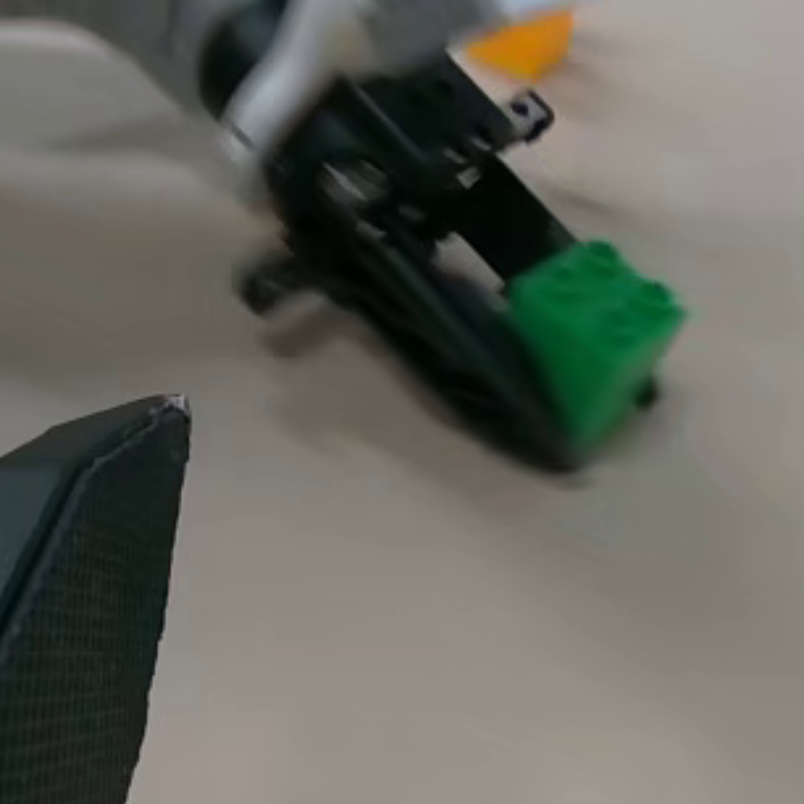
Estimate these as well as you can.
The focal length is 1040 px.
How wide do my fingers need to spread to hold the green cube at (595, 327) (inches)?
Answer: 1.5
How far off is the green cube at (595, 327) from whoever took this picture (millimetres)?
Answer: 237
